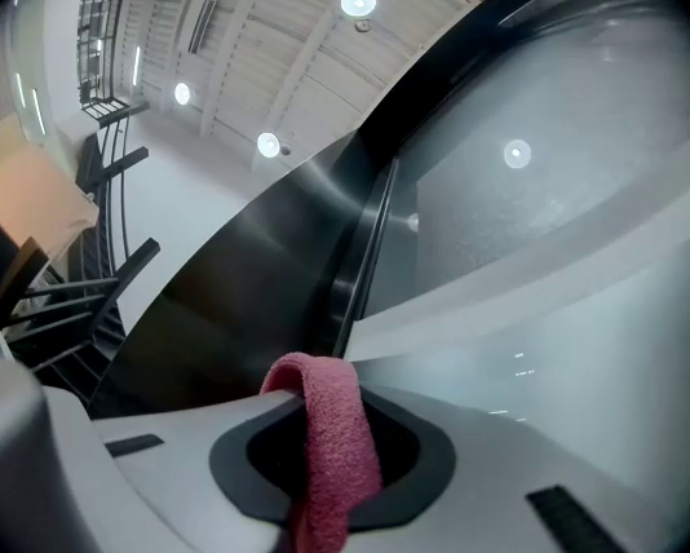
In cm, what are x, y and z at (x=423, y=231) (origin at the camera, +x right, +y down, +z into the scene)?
(9.1, -5.2, 21.5)

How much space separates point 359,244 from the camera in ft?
1.194

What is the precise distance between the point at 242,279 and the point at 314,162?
0.411 metres

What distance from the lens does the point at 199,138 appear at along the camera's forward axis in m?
3.768

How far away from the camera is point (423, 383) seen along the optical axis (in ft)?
0.356

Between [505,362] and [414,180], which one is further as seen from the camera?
[414,180]

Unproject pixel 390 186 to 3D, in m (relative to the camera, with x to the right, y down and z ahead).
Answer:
(0.115, -0.225, 0.459)

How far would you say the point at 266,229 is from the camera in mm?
322

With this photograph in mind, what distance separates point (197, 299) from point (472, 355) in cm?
29.2

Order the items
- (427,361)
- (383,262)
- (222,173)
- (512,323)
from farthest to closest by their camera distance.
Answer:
(222,173) > (383,262) > (427,361) > (512,323)

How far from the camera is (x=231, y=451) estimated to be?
38 millimetres

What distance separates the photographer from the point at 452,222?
0.582 ft

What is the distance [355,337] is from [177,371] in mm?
212

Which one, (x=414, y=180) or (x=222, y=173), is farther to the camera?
(x=222, y=173)

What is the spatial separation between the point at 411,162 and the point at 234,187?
4.688 metres

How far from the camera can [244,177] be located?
411.5 cm

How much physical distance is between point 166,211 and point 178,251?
3.207 feet

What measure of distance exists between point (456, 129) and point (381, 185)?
25.6cm

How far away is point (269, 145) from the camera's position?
3205 mm

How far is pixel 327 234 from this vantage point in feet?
1.324

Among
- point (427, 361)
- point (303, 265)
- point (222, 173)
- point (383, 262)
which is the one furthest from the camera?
point (222, 173)

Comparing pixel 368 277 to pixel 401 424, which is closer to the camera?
pixel 401 424

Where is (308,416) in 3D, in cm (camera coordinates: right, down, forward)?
(-1.4, 5.5, 6.6)
